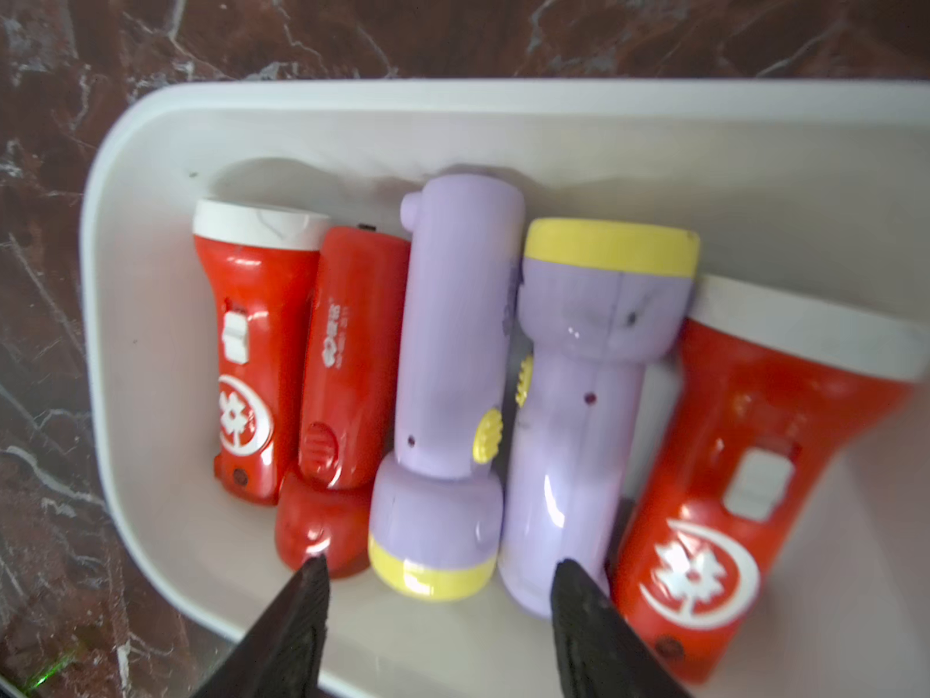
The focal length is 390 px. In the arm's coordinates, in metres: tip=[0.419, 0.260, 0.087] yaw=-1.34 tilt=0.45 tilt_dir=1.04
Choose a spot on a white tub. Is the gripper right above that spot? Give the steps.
White tub: at (869, 619)
Going straight down, the gripper lands at: (466, 518)
Offset right in the picture ≈ 0.100 m
Offset up in the picture ≈ -0.010 m
Picture right, in the arm's axes = (cos(yaw), sin(yaw)) = (cos(-1.34), sin(-1.34)) = (0.229, -0.973)
Picture up, in the arm's axes = (-sin(yaw), cos(yaw)) = (0.973, 0.229)
Move = offset right × picture right + offset up × picture up = 0.100 × (0.229, -0.973) + (-0.010) × (0.973, 0.229) = (0.013, -0.100) m
Target = tip + move = (0.419, 0.260) + (0.013, -0.100) = (0.432, 0.160) m
Distance to move = √(0.013² + (-0.100)²) = 0.101 m
Lined up (within 0.02 m)? 0.101 ≥ 0.02, so no
